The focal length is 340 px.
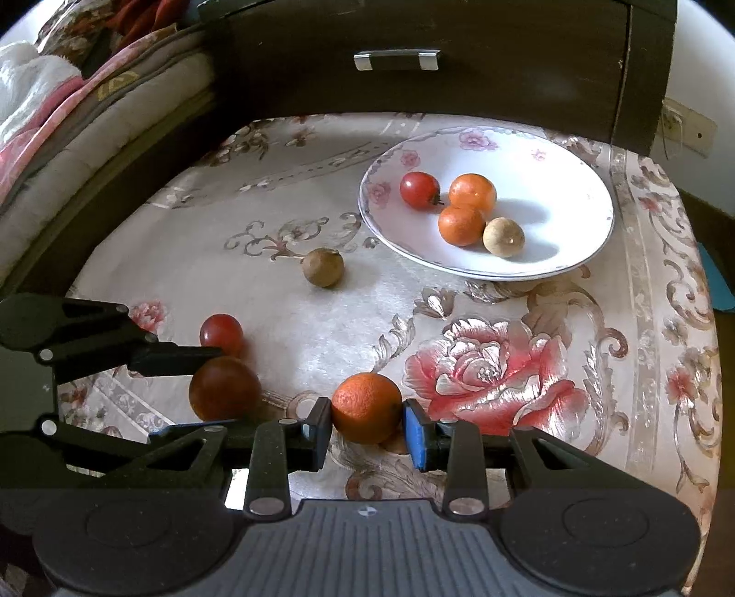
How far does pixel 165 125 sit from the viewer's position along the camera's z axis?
35.3 cm

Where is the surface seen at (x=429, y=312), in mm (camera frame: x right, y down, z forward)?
(36, -7, 206)

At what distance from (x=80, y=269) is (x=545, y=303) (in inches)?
18.34

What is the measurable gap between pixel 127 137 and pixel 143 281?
0.695ft

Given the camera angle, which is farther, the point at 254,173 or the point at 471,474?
the point at 254,173

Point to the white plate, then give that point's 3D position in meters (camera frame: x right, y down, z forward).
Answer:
(574,193), at (0.158, -0.100, 0.214)

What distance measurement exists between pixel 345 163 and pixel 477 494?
1.082ft

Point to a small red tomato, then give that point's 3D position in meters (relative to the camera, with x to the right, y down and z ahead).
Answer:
(222, 333), at (-0.091, 0.006, 0.197)

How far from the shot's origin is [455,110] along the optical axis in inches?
12.06

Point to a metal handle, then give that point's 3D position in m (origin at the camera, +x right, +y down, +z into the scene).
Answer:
(396, 60), at (0.027, -0.268, 0.270)

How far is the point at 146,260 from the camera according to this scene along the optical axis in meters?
0.295

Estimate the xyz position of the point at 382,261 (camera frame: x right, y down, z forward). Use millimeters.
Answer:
(9, -44, 238)

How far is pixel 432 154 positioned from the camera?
0.880 feet

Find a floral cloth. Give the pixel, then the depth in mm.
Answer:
(528, 367), 172 mm

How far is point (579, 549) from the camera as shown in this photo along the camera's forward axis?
37mm

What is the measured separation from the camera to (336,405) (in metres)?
0.140

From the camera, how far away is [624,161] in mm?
242

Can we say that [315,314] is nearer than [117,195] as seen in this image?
Yes

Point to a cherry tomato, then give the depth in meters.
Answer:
(419,190), 0.233 meters

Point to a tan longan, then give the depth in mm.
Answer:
(504,236), 190 mm

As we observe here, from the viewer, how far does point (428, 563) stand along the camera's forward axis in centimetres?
4.1

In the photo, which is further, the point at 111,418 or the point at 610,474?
the point at 111,418

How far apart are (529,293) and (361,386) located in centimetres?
12.7
